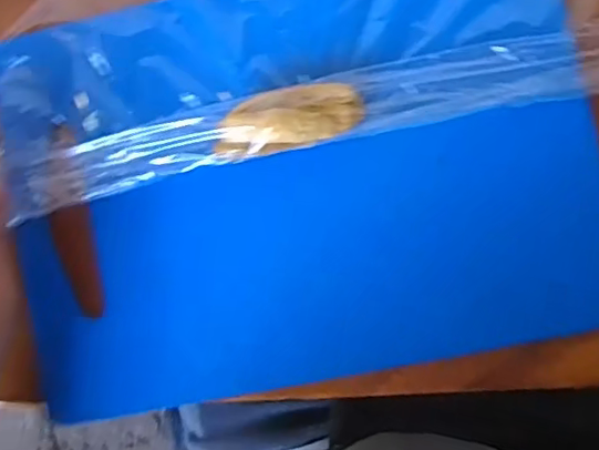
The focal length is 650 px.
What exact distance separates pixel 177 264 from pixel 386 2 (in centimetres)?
19.4

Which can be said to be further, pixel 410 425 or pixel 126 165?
pixel 410 425

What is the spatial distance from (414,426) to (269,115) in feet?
1.141

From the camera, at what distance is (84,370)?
1.280 ft

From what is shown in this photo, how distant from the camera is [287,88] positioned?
0.369 meters

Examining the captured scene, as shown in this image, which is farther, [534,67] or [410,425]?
[410,425]

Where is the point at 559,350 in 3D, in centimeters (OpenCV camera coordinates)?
(14.0, 6.8, 35.4)

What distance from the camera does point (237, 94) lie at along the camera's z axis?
37.4 cm

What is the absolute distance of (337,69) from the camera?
37.3 cm

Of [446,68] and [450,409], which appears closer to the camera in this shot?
[446,68]

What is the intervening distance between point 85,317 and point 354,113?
0.198m

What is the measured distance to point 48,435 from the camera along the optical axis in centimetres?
118.2

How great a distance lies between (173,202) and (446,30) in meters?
0.184

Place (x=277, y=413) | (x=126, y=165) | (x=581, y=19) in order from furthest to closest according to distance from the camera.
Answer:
(x=277, y=413) > (x=126, y=165) > (x=581, y=19)

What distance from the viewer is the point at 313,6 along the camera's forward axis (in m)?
0.375

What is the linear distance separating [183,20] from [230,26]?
30 mm

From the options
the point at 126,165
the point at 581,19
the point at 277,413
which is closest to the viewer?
the point at 581,19

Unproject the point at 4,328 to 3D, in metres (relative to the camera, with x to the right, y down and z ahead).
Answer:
(-0.163, 0.057, 0.365)

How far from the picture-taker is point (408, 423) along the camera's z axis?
578 millimetres

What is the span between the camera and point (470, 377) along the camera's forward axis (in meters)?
0.361

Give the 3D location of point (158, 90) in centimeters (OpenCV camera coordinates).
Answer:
(-8.4, -8.0, 38.8)

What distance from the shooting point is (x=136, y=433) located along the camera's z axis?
119.3cm

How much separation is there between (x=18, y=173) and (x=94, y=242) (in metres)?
0.065
